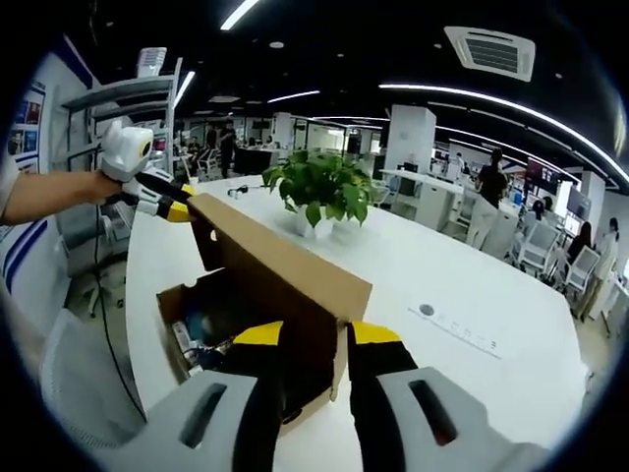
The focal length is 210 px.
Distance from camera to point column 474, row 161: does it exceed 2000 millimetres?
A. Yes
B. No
A
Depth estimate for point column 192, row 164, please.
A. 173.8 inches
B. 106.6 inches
A
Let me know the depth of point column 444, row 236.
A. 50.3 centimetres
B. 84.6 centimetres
B
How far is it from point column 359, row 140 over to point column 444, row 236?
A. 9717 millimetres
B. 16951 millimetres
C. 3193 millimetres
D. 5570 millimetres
D
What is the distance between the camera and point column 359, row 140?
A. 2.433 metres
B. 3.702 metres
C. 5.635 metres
C
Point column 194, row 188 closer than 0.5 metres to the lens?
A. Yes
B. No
B
